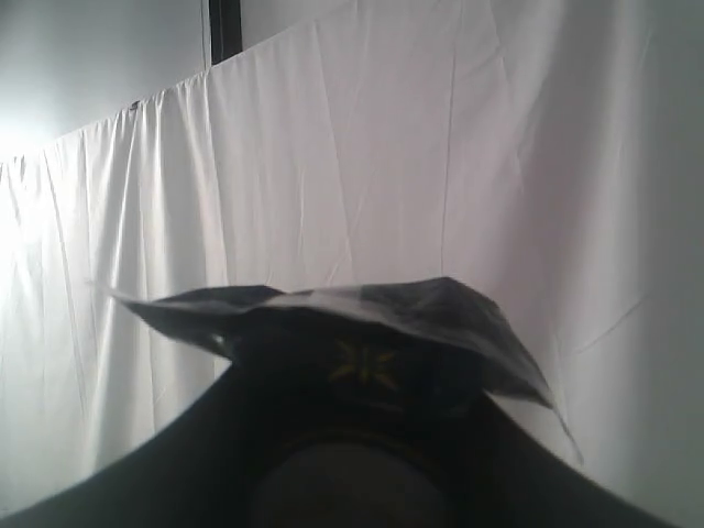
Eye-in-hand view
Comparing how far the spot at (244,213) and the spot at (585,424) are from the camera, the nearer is the spot at (585,424).
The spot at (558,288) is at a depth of 53.5 centimetres.
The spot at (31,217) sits 107.2 centimetres from the camera.
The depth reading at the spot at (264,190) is 75.6 centimetres.
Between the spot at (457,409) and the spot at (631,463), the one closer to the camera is the spot at (457,409).
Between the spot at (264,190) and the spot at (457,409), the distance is 68.6 centimetres.
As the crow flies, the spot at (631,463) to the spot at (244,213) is 54.6 centimetres.
